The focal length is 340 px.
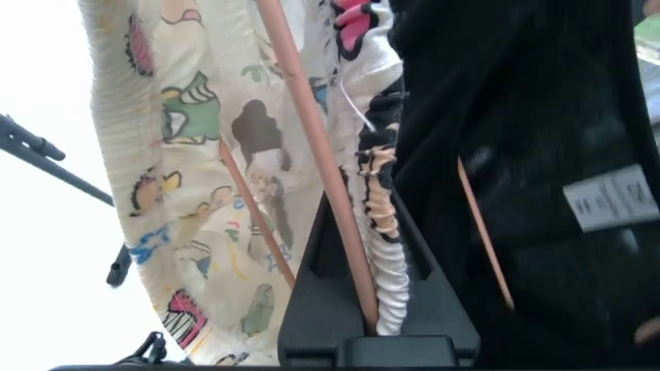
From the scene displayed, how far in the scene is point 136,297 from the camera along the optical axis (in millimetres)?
1016
